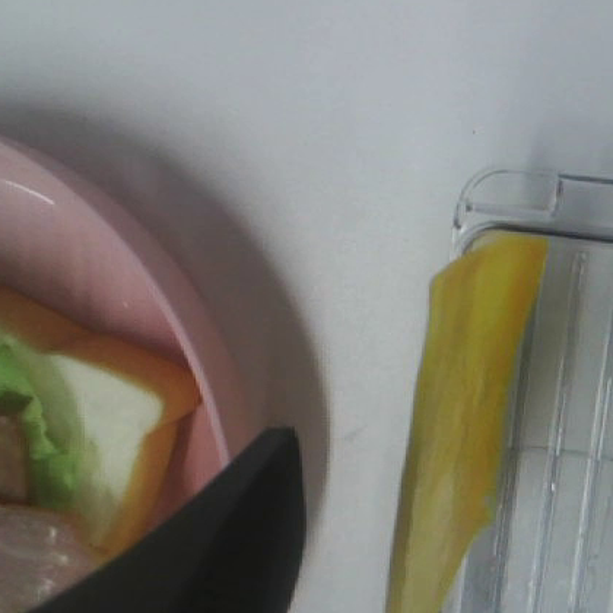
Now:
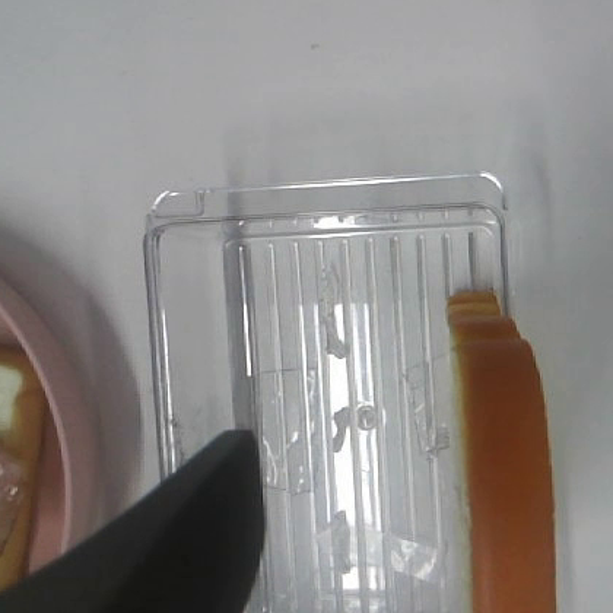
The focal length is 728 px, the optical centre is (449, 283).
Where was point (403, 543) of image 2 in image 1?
out of view
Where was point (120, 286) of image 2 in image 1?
[326, 276]
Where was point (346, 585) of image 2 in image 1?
out of view
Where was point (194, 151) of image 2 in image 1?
[485, 80]
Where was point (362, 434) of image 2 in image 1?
out of view
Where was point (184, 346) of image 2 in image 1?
[411, 385]
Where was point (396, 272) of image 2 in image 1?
out of view
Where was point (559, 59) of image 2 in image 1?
out of view
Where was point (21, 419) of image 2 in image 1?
[154, 461]
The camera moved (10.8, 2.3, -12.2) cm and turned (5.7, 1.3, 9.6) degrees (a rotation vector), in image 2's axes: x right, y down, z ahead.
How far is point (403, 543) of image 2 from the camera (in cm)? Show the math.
Match in image 1: out of view, so can't triangulate
Depth by eye ≈ 31.5 cm
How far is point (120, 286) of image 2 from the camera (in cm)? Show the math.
Match in image 1: (326, 276)
Lens distortion: small
Without the rotation = (326, 276) rotated by (-5.7, -1.3, -9.6) degrees = (315, 371)
Parallax in x = 315 - 120 = 195 px
Pixels from centre = 315 - 449 = -134 px
Depth = (focal length · move right - pixels from centre · move ahead) / parallax = (728 · 10.8 - (-134) · (-12.2)) / 195 = (7862.4 - 1634.8) / 195 = 6227.6 / 195 = 31.9 cm
